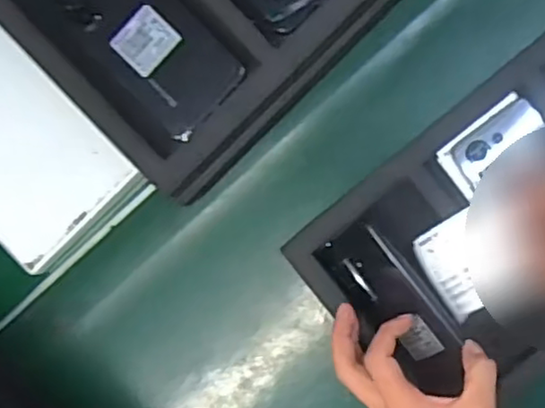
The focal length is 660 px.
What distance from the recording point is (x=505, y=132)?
21.14 inches

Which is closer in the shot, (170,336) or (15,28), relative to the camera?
(15,28)

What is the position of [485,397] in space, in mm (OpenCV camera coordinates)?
(154, 140, 450)

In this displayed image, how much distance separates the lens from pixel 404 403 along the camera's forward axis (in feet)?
1.499

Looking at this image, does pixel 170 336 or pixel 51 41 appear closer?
pixel 51 41

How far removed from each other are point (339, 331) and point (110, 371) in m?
0.207

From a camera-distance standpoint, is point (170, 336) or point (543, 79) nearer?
point (543, 79)

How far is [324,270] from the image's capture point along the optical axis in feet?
1.792

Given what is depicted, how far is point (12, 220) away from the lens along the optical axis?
1.990 feet

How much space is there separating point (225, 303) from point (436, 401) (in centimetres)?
23.0

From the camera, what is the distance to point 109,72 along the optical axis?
0.536 m

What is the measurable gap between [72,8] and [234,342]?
300 mm

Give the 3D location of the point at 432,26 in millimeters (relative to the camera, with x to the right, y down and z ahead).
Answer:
(134, -145, 559)

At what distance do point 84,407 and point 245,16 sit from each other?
0.339m

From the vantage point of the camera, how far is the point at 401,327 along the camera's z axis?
1.578ft

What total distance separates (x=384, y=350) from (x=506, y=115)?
0.224m

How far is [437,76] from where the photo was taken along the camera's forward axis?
0.567 metres

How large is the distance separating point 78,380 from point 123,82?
244 millimetres

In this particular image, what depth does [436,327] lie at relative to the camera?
498mm

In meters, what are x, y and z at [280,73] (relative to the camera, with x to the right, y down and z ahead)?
(0.008, -0.094, 0.510)

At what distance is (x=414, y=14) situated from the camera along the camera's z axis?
55.9 centimetres
